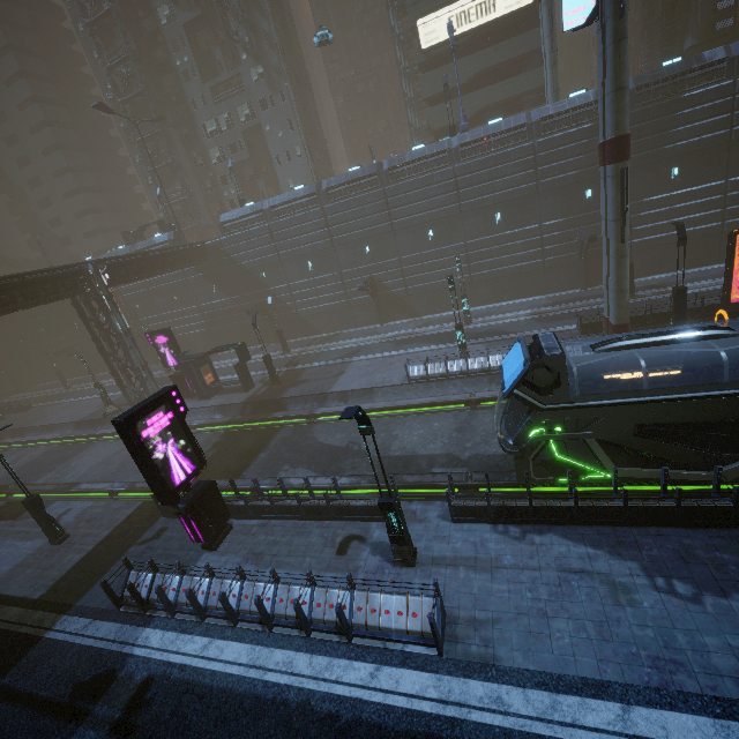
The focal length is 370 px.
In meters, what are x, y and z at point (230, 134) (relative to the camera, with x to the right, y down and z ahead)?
(-17.80, -30.07, 47.28)

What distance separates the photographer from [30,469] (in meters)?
28.6

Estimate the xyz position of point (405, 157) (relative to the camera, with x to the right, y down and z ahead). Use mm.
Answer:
(3078, -17929, 31266)

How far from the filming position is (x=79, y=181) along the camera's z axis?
2224 inches

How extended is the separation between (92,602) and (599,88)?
30.1 m

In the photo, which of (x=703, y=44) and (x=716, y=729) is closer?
(x=716, y=729)

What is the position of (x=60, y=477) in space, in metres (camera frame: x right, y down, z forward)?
(-21.58, 7.54, 25.81)

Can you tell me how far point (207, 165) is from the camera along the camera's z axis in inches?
1960

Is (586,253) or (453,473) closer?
(453,473)

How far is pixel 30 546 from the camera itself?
17016 millimetres

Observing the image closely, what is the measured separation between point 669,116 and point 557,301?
13.9 metres

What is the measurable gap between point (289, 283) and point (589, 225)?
27434 millimetres

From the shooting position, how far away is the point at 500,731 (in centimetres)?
716

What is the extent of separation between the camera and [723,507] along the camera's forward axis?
9469mm

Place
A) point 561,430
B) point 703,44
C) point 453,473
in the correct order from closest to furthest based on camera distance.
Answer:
point 561,430 < point 453,473 < point 703,44

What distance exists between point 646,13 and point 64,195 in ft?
261

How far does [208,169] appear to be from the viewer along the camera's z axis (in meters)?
49.9

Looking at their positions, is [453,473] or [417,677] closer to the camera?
[417,677]

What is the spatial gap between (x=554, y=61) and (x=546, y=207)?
10293mm

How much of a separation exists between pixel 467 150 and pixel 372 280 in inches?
512

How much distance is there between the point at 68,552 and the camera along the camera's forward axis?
15.9 metres

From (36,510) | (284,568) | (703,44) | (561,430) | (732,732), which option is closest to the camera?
(732,732)

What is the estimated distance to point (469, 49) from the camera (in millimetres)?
36594
